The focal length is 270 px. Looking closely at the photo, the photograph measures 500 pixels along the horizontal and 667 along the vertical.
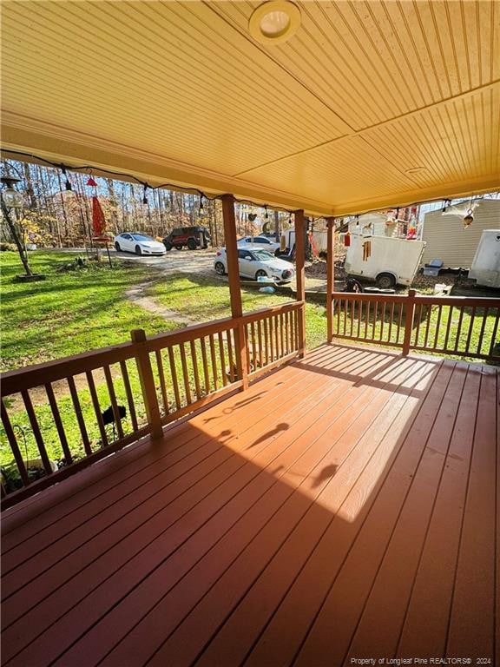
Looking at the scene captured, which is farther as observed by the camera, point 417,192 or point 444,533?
point 417,192

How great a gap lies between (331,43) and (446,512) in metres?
2.56

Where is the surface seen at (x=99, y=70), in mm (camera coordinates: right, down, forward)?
(-656, -1144, 1183)

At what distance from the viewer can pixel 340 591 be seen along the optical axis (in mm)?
1323

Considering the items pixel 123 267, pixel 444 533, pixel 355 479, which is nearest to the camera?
pixel 444 533

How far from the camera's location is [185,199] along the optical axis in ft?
51.4

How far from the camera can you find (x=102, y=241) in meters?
2.26

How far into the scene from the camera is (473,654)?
3.60ft

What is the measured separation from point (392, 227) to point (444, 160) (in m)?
1.78

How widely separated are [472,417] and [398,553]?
186cm

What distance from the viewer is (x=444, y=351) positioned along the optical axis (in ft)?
13.0

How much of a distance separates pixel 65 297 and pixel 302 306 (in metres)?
6.94

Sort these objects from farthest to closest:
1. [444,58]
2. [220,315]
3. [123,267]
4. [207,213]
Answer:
[207,213]
[123,267]
[220,315]
[444,58]

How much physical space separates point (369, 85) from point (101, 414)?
2.74 meters

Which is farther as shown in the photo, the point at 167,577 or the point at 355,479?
the point at 355,479

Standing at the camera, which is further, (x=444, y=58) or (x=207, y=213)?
(x=207, y=213)

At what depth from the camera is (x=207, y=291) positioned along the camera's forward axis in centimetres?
900

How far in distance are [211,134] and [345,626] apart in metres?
2.80

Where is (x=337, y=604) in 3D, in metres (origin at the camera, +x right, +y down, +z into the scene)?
(0.41, 1.27, 1.27)

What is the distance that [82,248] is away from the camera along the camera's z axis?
488 inches

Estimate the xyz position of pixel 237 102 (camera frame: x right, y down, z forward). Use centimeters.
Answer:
(-7, -126, 148)

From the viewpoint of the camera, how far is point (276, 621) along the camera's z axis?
1220 millimetres

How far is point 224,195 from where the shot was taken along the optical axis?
9.68 ft
